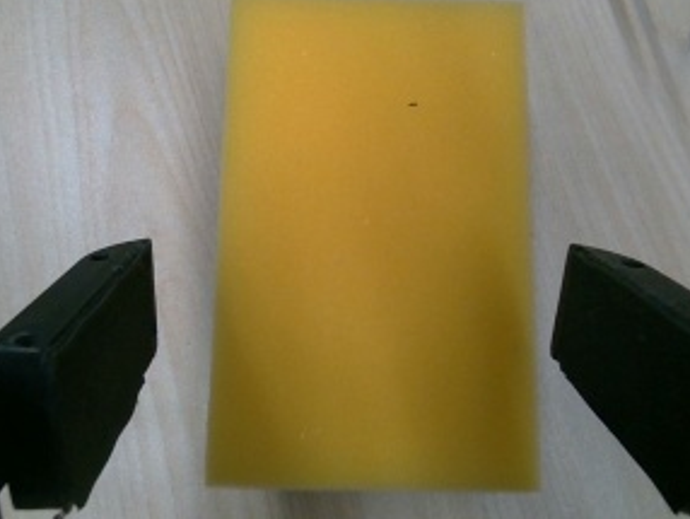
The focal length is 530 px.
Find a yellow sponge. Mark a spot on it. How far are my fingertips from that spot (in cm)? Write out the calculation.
Where the fingertips would meet: at (344, 259), depth ≈ 11.2 cm
Yellow sponge: at (372, 377), depth ≈ 11.0 cm
Forward = object depth − fingertip depth = 11.0 − 11.2 = -0.2 cm
Right of the fingertips ≈ 0.6 cm
Down from the fingertips ≈ 2.5 cm
Total distance = √(forward² + right² + down²) = √((-0.2)² + 0.6² + 2.5²) = 2.6 cm
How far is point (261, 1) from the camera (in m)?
0.121
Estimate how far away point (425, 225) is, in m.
0.114
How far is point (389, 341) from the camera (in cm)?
11.1
